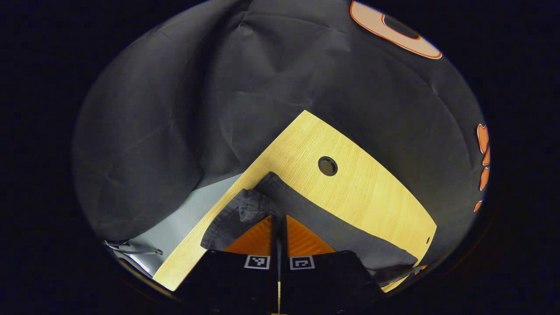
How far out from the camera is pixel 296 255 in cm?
7.6

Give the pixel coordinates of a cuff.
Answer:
[251,210]

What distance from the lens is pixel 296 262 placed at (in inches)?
2.58

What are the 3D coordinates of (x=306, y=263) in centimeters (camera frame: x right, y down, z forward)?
(1.7, 7.3, 6.4)

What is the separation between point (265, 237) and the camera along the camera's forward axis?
10.1 cm

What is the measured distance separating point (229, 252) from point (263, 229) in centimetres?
4.5

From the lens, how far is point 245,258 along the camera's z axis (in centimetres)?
6.8

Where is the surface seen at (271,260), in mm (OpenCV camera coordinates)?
(-5, 74, 69)

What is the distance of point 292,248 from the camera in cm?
8.5

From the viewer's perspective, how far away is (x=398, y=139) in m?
0.277

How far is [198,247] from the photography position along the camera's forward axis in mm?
159

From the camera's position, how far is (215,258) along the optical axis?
0.062m

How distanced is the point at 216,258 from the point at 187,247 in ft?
0.578
